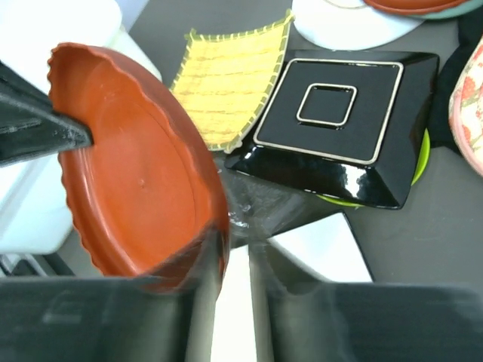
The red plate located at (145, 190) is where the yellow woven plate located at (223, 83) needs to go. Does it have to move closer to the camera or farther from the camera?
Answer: closer
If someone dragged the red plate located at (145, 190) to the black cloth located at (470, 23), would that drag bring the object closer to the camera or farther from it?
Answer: farther
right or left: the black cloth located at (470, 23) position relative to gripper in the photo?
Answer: right
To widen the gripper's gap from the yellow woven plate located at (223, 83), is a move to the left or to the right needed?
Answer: right
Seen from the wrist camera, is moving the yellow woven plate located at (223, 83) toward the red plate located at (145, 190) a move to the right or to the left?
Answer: left
